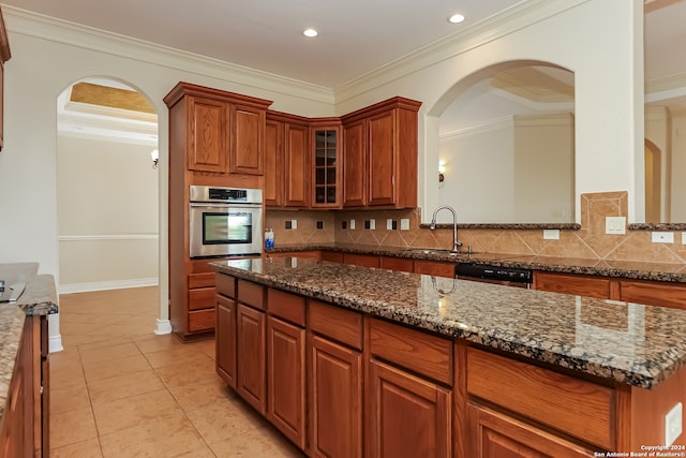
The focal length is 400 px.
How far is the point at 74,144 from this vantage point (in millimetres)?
6309

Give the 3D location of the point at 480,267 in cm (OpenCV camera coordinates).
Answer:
(101, 28, 290)

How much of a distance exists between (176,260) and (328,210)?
2137 millimetres

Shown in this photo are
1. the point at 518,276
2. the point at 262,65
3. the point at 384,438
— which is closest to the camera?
the point at 384,438

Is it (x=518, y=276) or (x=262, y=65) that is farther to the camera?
(x=262, y=65)

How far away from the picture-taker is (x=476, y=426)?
1.06 meters

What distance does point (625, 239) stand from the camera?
2.66 m

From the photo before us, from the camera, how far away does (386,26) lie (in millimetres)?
3613

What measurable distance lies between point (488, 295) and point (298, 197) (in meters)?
3.59

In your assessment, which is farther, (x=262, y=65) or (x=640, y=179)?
(x=262, y=65)

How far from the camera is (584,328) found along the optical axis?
98 centimetres

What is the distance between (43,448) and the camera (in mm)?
1665

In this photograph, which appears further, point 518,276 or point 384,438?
point 518,276

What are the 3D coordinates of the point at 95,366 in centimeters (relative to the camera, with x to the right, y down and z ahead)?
(-196, 109, 315)

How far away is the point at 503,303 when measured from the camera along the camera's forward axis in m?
1.29

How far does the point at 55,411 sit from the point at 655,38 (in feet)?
19.1

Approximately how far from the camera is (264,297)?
2.04 m

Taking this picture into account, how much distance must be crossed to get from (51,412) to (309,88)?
168 inches

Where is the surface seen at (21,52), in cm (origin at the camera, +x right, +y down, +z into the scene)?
(-276, -152, 341)

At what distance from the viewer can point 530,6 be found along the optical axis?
3.19 m

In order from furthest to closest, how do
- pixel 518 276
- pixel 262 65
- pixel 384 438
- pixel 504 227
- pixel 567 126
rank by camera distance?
pixel 567 126
pixel 262 65
pixel 504 227
pixel 518 276
pixel 384 438

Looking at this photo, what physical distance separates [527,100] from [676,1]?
7.30 ft

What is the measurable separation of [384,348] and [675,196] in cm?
575
